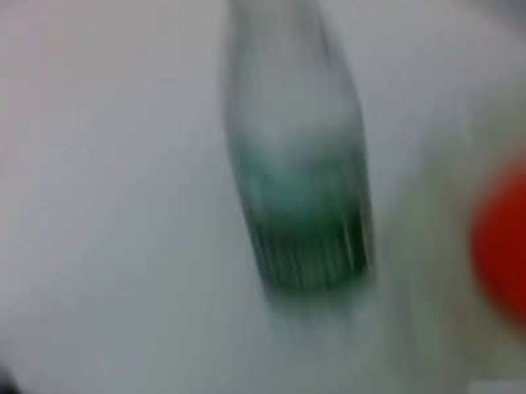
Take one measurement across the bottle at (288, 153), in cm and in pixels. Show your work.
Real span ≈ 5.9 cm
Endpoints: (230, 160), (365, 145)
Span in pixels = √((365 − 230)² + (160 − 145)²) = 136 px
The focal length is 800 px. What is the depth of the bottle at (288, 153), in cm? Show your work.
Distance from the camera = focal length × real span ÷ span in pixels = 800 × 5.9 ÷ 136 = 34.7 cm
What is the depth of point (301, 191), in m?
0.342
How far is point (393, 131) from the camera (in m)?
0.527
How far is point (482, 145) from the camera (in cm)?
42.2
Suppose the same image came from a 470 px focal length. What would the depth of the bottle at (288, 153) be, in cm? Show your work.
Distance from the camera = focal length × real span ÷ span in pixels = 470 × 5.9 ÷ 136 = 20.4 cm
